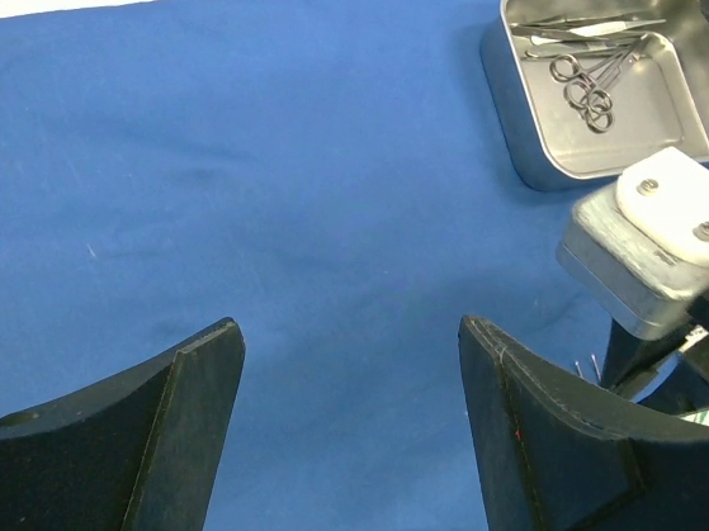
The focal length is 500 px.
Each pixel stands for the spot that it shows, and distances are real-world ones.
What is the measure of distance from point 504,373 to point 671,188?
8.3 cm

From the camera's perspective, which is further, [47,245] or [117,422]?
[47,245]

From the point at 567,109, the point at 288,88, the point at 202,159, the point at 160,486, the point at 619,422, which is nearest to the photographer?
the point at 619,422

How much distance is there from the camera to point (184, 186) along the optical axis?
30.7cm

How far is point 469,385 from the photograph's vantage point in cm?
13.5

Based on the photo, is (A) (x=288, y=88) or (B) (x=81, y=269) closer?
(B) (x=81, y=269)

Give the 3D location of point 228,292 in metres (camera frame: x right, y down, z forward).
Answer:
(-0.075, 0.016, 0.300)

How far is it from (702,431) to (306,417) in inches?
10.01

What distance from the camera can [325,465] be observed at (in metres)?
0.291

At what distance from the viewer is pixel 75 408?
8.1cm

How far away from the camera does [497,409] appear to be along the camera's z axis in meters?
0.105

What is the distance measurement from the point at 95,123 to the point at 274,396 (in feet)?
0.638

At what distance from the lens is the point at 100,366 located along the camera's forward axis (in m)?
0.271

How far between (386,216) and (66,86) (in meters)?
0.211

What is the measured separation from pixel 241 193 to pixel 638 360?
9.37 inches

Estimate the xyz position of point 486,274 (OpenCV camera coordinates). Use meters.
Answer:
(0.094, 0.006, 0.351)

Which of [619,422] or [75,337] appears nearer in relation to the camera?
[619,422]

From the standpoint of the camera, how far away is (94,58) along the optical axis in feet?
1.018

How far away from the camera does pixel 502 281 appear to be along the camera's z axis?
35.4 cm

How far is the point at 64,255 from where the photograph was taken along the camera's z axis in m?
0.279

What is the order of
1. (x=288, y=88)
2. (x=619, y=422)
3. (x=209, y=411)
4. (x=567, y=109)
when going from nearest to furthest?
(x=619, y=422) < (x=209, y=411) < (x=288, y=88) < (x=567, y=109)

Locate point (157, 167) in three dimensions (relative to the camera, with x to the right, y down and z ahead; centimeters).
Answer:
(-11.9, -5.9, 30.5)

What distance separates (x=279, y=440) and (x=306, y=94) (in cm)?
22.7
